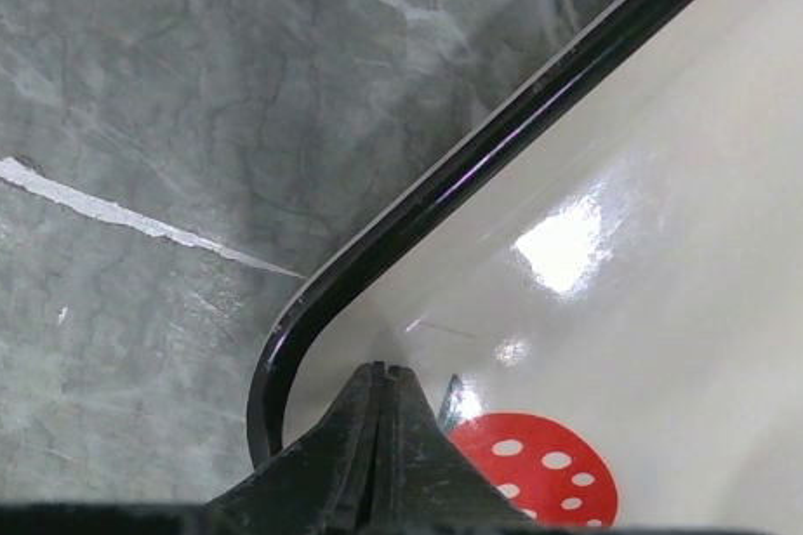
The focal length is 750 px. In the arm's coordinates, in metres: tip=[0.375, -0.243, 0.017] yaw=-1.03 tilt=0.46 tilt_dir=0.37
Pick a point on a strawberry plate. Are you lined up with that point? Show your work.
Strawberry plate: at (755, 289)
Spot straight below the gripper: (386, 367)
Error right in the picture ~ 0.074 m
Error up in the picture ~ 0.017 m
Picture right, in the arm's axes = (cos(yaw), sin(yaw)) = (cos(-1.03), sin(-1.03)) = (0.515, -0.857)
Picture up, in the arm's axes = (-sin(yaw), cos(yaw)) = (0.857, 0.515)
Move = error right * picture right + error up * picture up = 0.074 * (0.515, -0.857) + 0.017 * (0.857, 0.515) = (0.053, -0.055) m
New position = tip + move = (0.375, -0.243) + (0.053, -0.055) = (0.428, -0.298) m
Length of the move = sqrt(0.053**2 + (-0.055)**2) = 0.076 m
Lined up (within 0.02 m)? 0.076 >= 0.02, so no
